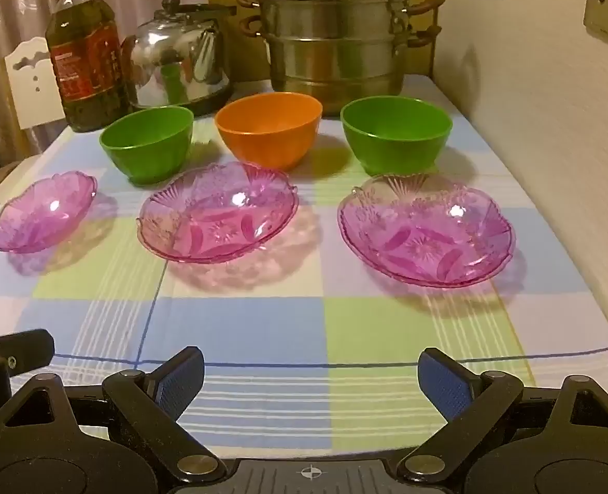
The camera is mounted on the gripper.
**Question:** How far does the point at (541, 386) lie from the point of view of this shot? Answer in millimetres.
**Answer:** about 267 mm

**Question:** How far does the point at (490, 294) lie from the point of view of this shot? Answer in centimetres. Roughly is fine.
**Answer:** about 35 cm

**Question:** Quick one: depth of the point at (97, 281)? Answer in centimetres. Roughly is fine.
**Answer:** about 40 cm

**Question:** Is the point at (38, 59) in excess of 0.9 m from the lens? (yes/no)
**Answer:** yes

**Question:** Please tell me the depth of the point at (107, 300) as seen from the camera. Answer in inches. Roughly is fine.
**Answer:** about 15 in

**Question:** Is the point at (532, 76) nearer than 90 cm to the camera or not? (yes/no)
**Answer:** yes

